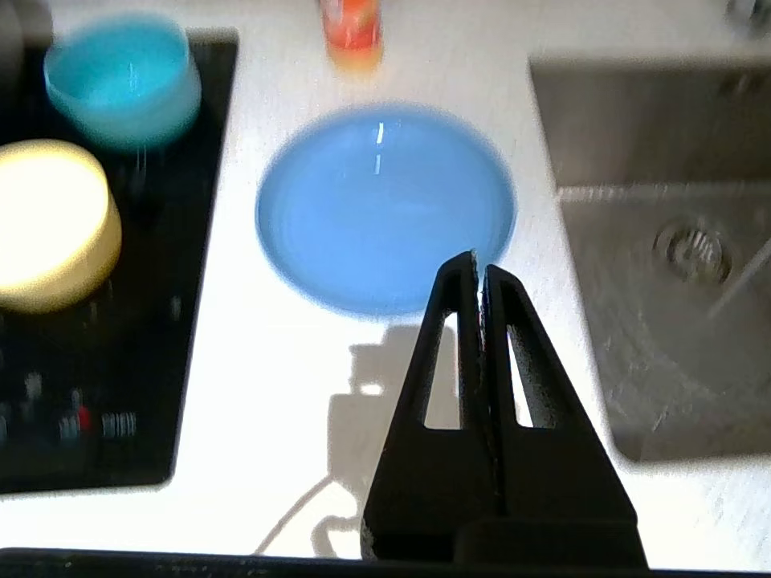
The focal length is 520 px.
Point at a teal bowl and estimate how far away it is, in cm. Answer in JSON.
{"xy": [124, 80], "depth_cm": 46.5}
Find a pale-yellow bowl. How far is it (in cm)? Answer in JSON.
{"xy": [16, 223], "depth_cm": 38.4}
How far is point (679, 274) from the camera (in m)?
0.64
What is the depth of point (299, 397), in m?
0.36
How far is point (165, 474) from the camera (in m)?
0.33
